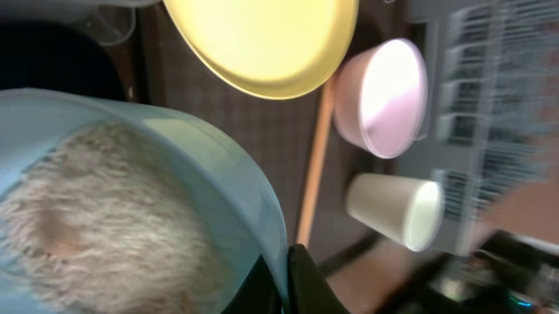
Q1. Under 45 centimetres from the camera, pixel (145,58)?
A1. Yes.

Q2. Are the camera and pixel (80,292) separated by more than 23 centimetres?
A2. No.

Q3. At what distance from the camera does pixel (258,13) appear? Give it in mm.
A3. About 228 millimetres.

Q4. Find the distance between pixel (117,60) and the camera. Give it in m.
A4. About 0.173 metres.

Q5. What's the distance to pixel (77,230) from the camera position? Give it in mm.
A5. About 100 millimetres.

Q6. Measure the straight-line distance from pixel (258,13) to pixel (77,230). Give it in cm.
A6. About 19.9 centimetres.

